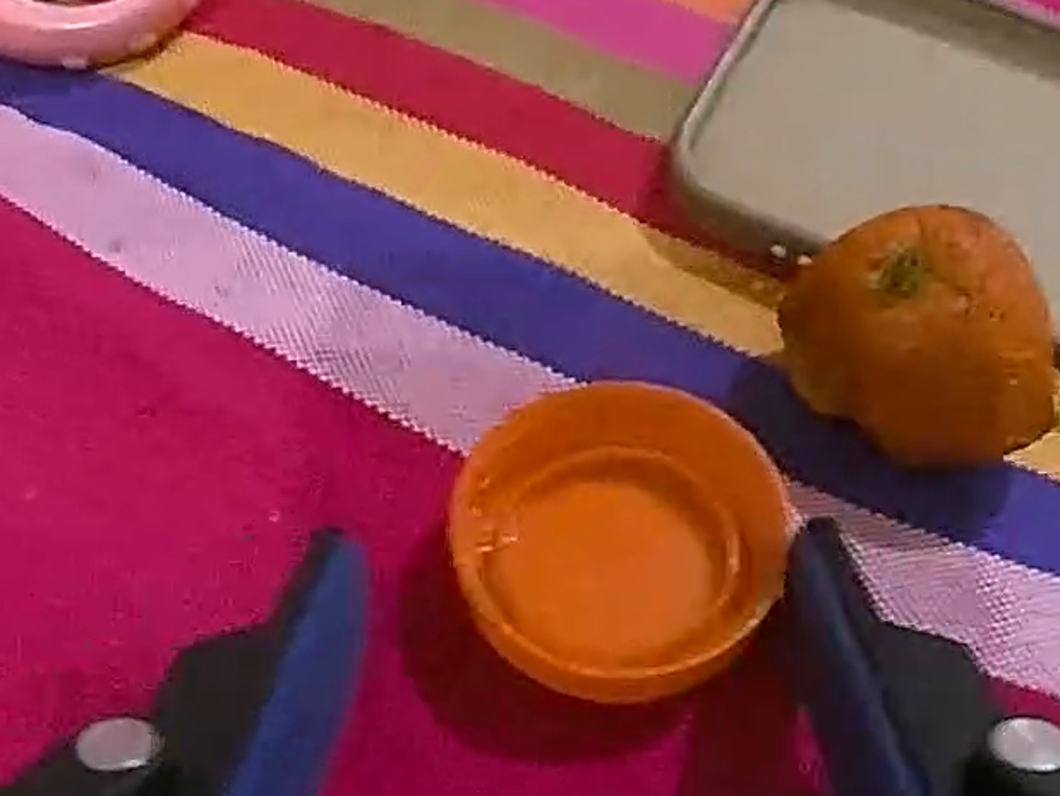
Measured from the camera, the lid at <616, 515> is five inches away.
